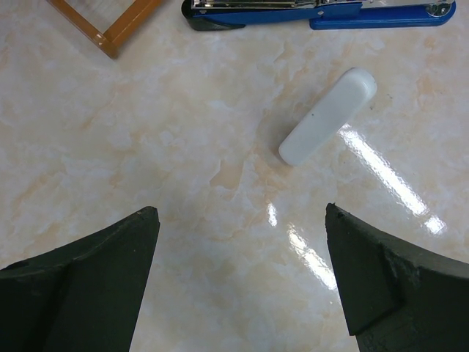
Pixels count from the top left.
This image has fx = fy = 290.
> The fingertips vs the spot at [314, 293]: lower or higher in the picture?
Higher
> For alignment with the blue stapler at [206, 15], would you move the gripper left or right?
Left
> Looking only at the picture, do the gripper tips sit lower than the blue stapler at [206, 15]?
Yes
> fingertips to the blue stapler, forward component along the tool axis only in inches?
Roughly 9.4 in
